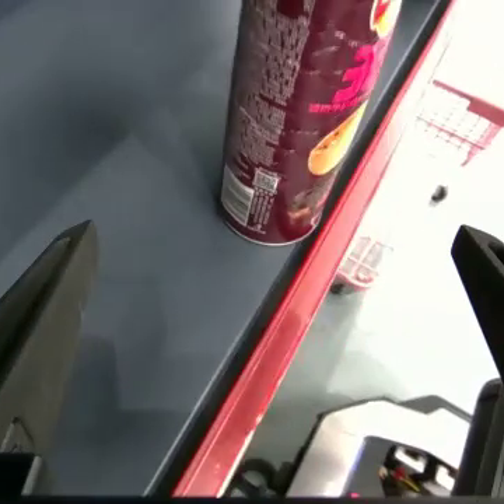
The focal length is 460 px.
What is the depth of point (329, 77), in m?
0.177
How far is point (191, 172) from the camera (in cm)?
29.1
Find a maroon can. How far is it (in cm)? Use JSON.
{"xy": [311, 48], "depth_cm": 16.8}
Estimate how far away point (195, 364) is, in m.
0.230
